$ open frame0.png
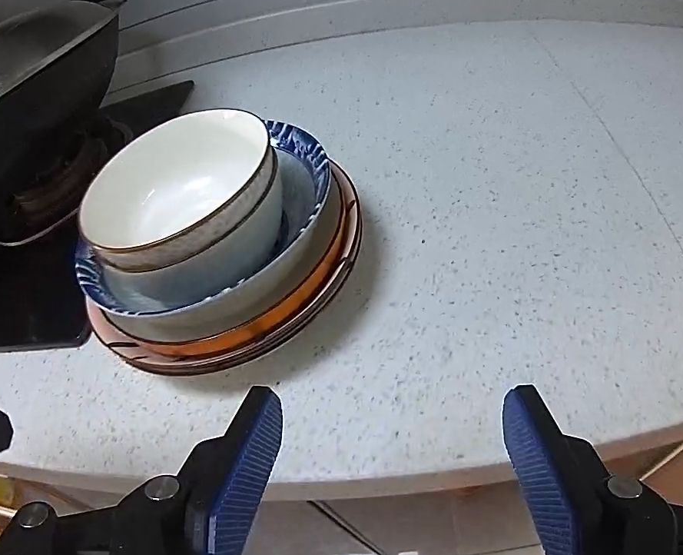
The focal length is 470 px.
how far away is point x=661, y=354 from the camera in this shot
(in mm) 228 mm.
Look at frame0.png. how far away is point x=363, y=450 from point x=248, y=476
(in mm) Around 159 mm.
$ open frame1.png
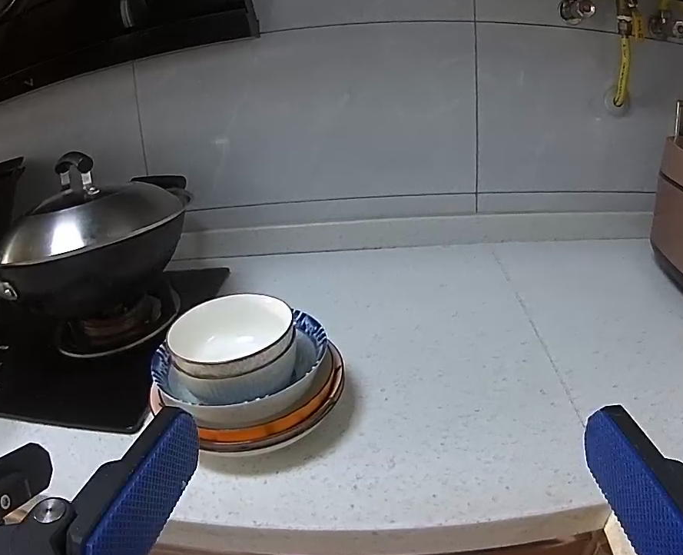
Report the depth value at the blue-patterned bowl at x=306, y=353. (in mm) That's 433 mm.
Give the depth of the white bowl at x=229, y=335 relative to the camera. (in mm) The depth is 420 mm.
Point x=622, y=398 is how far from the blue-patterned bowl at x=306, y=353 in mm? Around 330 mm.
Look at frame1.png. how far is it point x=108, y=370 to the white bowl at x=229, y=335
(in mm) My estimate is 252 mm.
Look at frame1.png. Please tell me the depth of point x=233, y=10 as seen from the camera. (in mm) About 639 mm from the camera.
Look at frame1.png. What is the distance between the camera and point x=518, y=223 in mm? That's 820 mm.
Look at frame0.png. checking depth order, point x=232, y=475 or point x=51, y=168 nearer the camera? Should be point x=232, y=475.
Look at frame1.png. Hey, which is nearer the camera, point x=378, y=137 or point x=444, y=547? Point x=444, y=547.
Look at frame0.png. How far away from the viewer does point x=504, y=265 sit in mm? 291 mm or so.
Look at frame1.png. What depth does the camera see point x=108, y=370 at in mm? 555 mm from the camera.
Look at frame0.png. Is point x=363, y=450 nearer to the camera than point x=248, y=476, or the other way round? Point x=248, y=476 is in front.
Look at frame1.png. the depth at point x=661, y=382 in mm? Depth: 433 mm.
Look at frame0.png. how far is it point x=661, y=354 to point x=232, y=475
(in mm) Around 252 mm.
